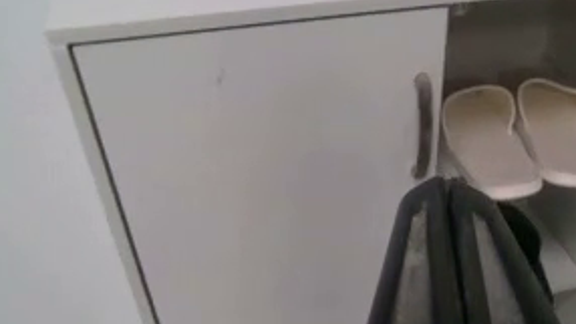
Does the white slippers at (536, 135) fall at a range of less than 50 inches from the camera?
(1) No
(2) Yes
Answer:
2
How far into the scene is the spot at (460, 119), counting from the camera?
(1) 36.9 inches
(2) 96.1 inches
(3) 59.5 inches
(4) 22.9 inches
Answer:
4
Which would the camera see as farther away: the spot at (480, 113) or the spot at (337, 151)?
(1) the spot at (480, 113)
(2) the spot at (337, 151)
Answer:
1
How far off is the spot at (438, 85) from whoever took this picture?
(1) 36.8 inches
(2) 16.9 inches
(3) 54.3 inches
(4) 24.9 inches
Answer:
2
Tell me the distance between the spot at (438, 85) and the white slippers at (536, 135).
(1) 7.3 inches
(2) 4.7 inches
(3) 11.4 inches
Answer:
1
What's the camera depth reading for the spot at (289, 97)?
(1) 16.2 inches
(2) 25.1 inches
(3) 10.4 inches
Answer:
1
